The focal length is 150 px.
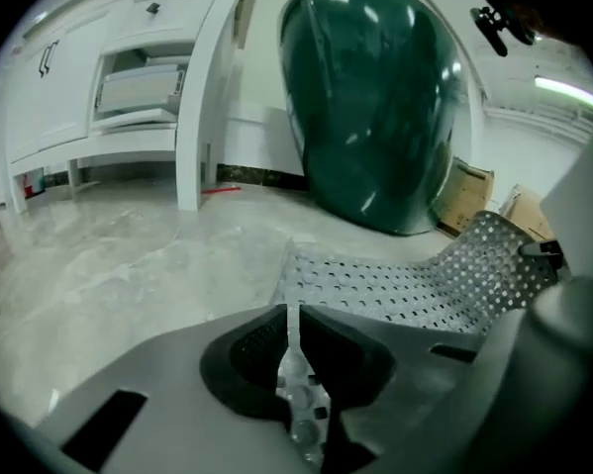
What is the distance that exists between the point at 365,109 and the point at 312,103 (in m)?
0.152

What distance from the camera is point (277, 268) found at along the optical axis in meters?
0.222

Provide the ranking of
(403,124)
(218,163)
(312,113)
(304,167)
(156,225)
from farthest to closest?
(218,163), (304,167), (312,113), (403,124), (156,225)

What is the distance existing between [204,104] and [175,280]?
1.255ft

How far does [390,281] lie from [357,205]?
0.287 m

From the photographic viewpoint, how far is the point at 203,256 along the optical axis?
0.206 metres

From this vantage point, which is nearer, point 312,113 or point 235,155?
point 312,113

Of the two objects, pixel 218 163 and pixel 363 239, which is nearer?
pixel 363 239

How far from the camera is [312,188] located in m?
0.553

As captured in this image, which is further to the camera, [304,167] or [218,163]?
[218,163]

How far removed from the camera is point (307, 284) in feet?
0.659

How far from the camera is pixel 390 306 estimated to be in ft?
0.598

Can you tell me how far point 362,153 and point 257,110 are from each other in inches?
22.27

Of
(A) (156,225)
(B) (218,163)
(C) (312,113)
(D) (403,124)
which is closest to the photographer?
(A) (156,225)

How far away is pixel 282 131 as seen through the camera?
652 millimetres

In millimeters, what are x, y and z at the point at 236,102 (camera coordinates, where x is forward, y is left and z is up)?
(521, 280, 628)

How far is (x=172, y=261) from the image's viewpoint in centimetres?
17.9

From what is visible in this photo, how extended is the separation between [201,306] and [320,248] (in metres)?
0.226

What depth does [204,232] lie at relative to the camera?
265 mm

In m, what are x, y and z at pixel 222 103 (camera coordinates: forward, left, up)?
(0.491, 0.334, 0.602)

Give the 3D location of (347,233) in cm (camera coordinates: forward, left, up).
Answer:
(40.8, -14.4, 1.1)

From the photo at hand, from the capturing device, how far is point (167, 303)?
126 mm

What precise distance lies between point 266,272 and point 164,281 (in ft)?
0.447
